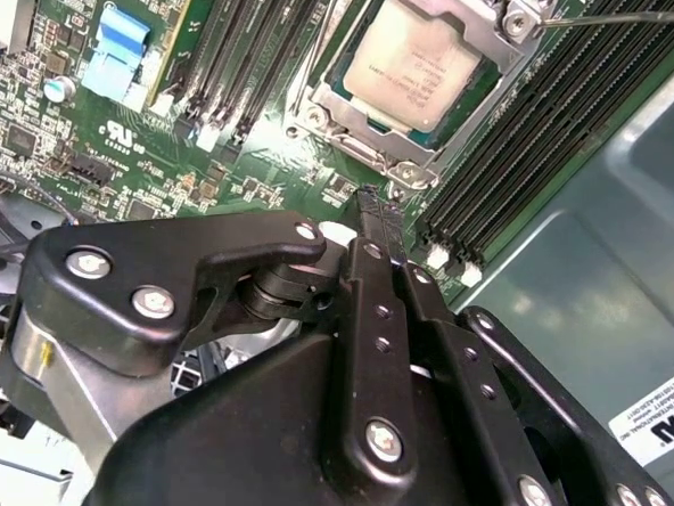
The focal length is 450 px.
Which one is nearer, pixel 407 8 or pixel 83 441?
pixel 83 441

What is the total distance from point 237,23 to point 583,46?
0.133m

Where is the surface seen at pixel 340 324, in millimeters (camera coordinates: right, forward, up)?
(1, 92, -14)

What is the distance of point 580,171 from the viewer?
0.662ft

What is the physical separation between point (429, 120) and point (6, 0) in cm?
16.4

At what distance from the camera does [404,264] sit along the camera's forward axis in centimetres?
13.1

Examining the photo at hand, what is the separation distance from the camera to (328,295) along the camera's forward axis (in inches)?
4.68

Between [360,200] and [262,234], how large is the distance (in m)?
0.060

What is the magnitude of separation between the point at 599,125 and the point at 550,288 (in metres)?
0.072

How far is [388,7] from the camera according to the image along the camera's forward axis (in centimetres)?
16.2

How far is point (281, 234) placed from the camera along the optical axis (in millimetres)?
109

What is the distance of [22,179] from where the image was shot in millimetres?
207

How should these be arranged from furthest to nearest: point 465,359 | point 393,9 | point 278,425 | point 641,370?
1. point 393,9
2. point 641,370
3. point 465,359
4. point 278,425

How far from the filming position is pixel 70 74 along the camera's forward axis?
18.3 cm

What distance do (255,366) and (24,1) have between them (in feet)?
0.573

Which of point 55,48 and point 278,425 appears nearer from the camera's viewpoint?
point 278,425

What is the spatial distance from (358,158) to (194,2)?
3.40 inches

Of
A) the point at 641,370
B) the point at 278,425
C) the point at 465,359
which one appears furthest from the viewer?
the point at 641,370

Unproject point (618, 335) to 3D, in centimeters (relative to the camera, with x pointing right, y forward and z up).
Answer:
(9.6, 15.3, -2.8)

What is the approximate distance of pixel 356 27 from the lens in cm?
17.0

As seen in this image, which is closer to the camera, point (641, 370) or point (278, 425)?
point (278, 425)

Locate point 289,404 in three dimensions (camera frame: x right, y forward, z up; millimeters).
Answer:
(-7, 70, -23)

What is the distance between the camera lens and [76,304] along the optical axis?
6.4 cm
